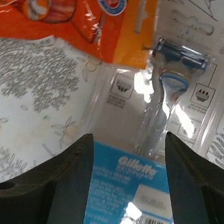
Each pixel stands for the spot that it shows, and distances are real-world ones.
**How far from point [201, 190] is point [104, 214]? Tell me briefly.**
About 5.2 in, straight-line.

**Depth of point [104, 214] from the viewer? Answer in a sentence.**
It's about 7.4 in away.

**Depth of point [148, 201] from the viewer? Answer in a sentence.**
I'd estimate 7.4 in.

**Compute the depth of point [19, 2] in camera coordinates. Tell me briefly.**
Maybe 6.5 in.

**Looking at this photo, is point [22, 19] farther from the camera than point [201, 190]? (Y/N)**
Y

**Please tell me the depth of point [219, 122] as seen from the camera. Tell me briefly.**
Roughly 7.9 in from the viewpoint.

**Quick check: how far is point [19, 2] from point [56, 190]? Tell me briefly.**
About 5.3 in.

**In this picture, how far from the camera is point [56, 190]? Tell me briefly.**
Estimated at 3.1 in.

